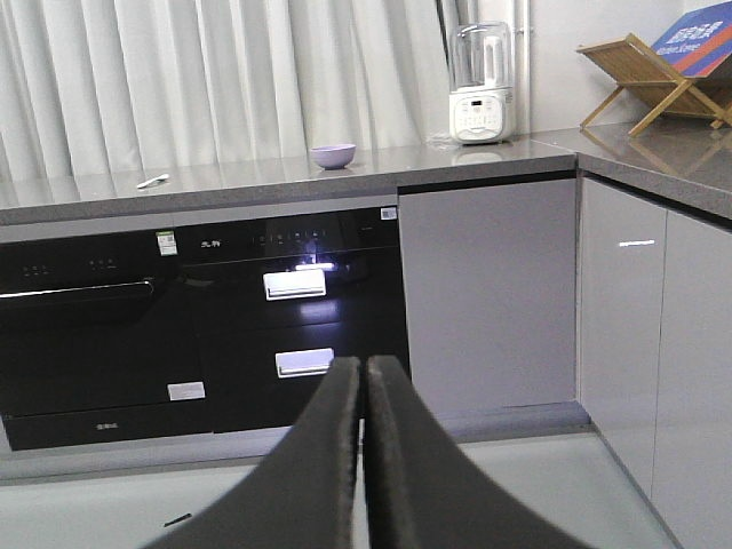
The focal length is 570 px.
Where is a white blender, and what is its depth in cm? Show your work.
Location: (480, 86)
Endpoints: (478, 23), (483, 142)
Span in the image = √((483 - 478)² + (142 - 23)²) = 119 px
Real span ≈ 34.6 cm
Distance from the camera = focal length × real span / span in the image = 570 × 34.6 / 119 = 165.7 cm
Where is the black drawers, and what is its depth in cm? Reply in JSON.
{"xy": [297, 320], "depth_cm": 151.0}
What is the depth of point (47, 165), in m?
2.047
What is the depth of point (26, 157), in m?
2.045
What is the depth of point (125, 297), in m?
1.503
